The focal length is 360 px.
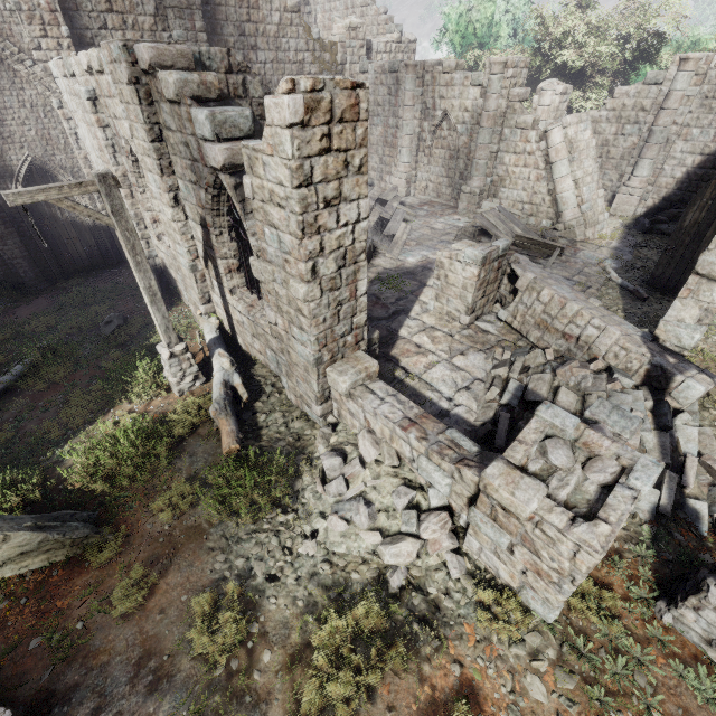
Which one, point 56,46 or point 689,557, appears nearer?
point 689,557

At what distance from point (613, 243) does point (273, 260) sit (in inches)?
586

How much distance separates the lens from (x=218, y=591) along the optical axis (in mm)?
5059

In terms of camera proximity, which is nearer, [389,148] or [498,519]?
[498,519]

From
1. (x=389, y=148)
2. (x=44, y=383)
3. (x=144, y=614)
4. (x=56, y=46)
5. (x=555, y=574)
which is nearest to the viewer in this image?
(x=555, y=574)

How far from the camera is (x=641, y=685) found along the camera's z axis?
4121 millimetres

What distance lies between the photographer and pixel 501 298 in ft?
34.3

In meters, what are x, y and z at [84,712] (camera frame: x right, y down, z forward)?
(-3.15, 4.08, 4.13)

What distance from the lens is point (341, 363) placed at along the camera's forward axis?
6805 millimetres

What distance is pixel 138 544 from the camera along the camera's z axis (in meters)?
5.70

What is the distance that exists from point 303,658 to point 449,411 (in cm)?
475

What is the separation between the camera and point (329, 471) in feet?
20.0

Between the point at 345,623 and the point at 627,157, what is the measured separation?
868 inches

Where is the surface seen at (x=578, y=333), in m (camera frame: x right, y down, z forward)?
(5.05, -0.55, 8.19)

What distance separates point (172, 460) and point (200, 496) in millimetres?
1190

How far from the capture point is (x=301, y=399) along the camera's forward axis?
764cm

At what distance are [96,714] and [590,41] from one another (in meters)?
29.7

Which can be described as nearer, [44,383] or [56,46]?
[44,383]

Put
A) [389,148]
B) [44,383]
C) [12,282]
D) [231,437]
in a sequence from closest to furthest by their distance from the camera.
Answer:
[231,437], [44,383], [12,282], [389,148]

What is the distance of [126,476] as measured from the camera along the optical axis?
261 inches

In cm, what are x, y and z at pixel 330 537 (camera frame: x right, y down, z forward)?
(-42, 277, 552)

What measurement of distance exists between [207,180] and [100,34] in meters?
12.5

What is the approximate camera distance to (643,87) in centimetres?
1557
